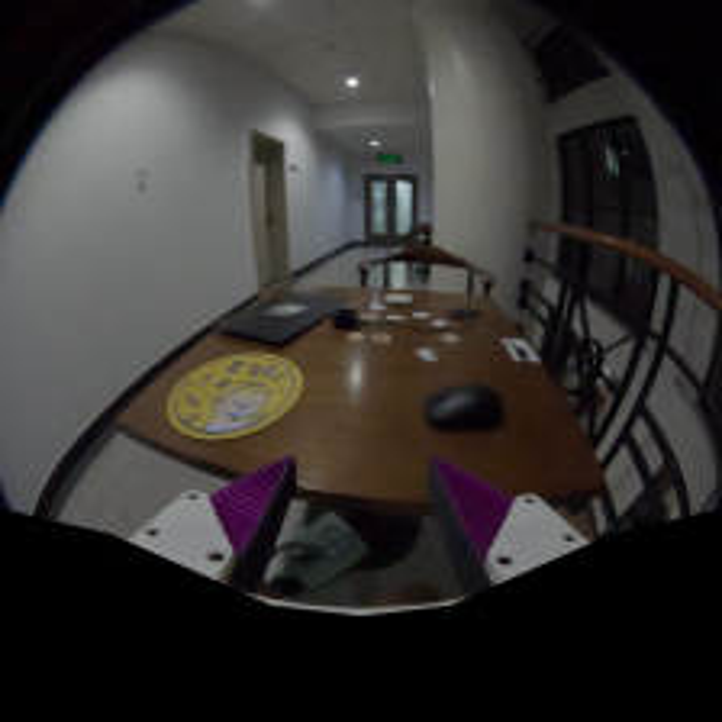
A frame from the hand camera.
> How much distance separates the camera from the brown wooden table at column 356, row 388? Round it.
41 centimeters
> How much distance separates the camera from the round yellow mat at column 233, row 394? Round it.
39 centimeters
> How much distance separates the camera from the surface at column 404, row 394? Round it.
39 centimeters
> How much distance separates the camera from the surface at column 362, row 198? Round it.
635 centimeters
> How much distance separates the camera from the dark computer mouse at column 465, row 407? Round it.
32 centimeters
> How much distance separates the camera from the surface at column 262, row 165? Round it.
296 centimeters
